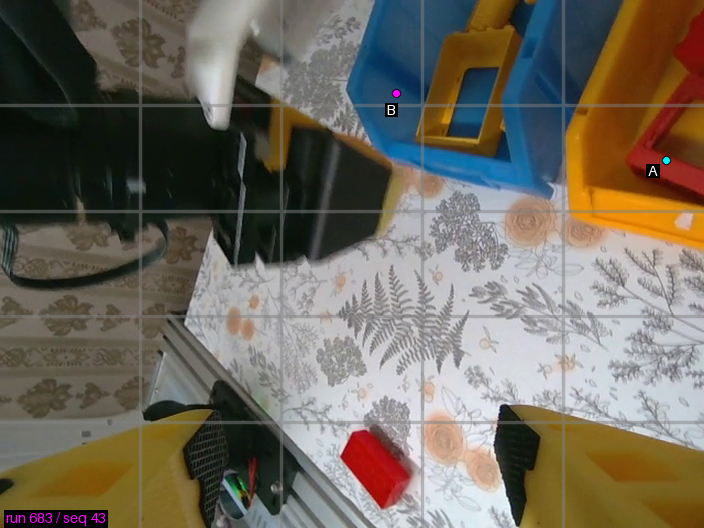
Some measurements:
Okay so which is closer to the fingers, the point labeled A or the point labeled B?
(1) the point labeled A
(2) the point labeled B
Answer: 1
